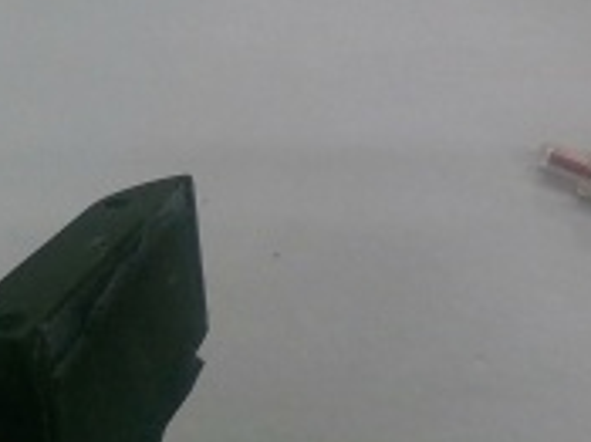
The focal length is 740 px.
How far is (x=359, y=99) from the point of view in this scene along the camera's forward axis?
0.608ft

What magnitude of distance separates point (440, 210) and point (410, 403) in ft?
0.153

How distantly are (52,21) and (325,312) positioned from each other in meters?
0.110

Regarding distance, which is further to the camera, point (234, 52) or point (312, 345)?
point (234, 52)

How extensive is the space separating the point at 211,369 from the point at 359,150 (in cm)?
6.3

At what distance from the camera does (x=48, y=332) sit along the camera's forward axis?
0.228ft

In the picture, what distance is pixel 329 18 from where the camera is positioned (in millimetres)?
203

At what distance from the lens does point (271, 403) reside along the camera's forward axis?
0.456 ft

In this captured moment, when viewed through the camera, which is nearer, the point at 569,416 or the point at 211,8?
the point at 569,416

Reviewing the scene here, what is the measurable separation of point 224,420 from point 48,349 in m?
0.073

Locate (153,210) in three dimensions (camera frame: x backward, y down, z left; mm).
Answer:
(-90, -1, 16)

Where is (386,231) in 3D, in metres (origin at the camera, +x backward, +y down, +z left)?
(-0.162, 0.002, -0.021)

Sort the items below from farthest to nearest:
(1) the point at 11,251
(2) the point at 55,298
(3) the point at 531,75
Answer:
1. (3) the point at 531,75
2. (1) the point at 11,251
3. (2) the point at 55,298

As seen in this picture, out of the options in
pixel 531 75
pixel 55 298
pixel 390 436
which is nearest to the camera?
pixel 55 298

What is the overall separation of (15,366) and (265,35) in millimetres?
146

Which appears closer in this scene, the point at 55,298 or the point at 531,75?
the point at 55,298

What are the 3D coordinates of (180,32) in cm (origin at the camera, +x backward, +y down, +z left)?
(-19.9, -5.0, 2.9)

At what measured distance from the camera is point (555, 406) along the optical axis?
136 mm

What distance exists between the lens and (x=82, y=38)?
19.8cm

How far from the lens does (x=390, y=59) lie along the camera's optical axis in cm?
19.4

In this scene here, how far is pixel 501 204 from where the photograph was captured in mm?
165

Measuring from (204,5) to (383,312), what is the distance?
0.105 meters

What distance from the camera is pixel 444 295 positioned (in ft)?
0.498
